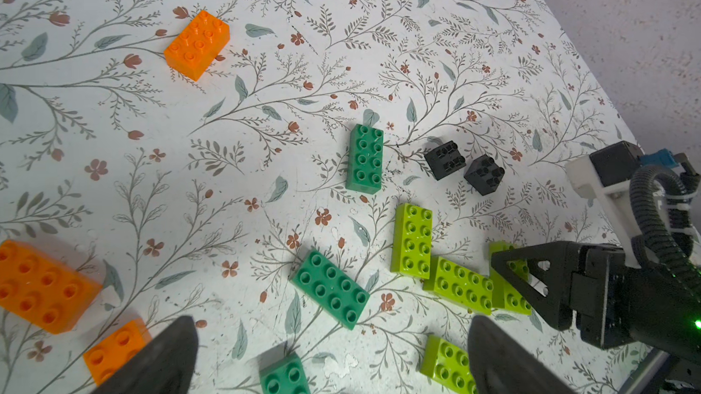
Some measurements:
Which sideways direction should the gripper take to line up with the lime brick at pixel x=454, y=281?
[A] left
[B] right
B
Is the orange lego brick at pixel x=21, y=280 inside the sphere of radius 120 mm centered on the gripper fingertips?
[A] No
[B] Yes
A
